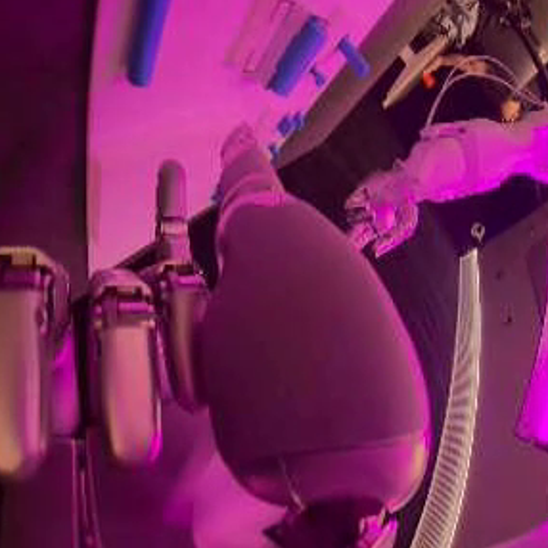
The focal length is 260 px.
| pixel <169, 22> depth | 4.0 inches |
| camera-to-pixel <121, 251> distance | 11.8 inches |
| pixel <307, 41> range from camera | 6.6 inches |
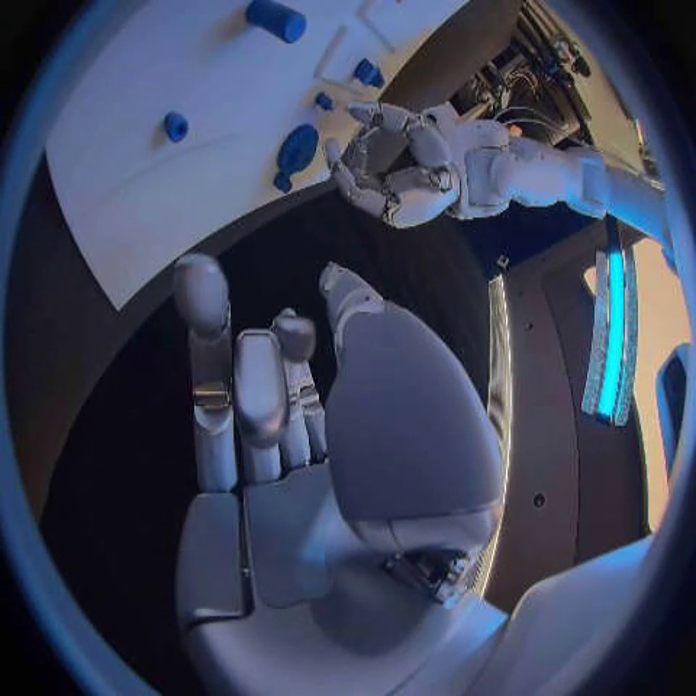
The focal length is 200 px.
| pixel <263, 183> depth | 8.0 inches |
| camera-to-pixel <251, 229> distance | 11.1 inches |
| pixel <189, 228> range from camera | 5.8 inches |
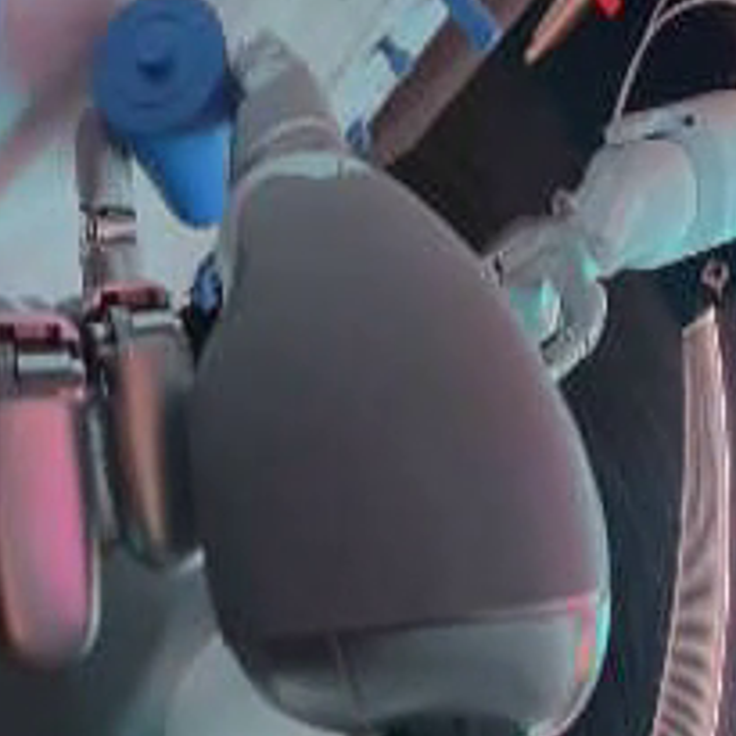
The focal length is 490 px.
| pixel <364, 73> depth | 10.9 inches |
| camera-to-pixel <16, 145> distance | 3.9 inches |
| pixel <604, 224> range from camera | 16.0 inches |
